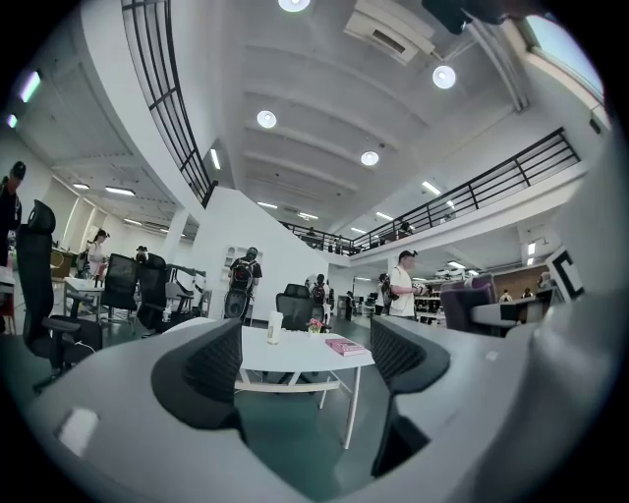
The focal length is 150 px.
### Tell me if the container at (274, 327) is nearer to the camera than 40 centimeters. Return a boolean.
false

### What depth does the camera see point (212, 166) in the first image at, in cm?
544

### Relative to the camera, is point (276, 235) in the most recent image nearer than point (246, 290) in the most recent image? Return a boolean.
false

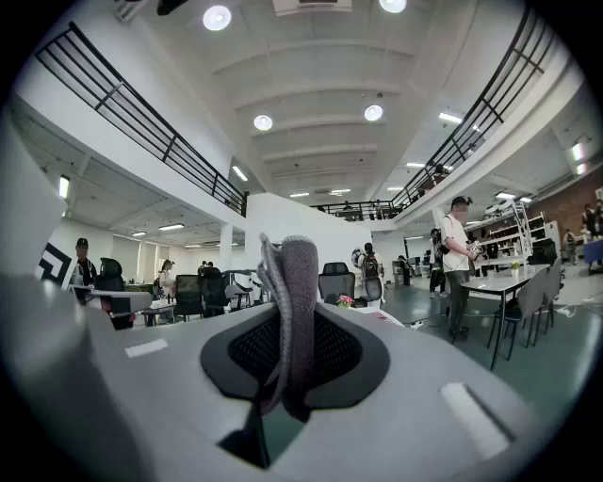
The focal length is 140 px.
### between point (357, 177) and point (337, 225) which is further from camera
point (357, 177)

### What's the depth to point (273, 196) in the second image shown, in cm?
470

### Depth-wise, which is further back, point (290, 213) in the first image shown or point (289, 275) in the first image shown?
point (290, 213) in the first image shown

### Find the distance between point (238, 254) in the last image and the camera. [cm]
642

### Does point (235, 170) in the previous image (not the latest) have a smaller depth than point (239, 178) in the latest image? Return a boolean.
true

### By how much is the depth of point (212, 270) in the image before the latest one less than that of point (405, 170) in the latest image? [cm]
275

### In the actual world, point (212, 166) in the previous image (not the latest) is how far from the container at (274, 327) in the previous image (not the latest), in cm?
749

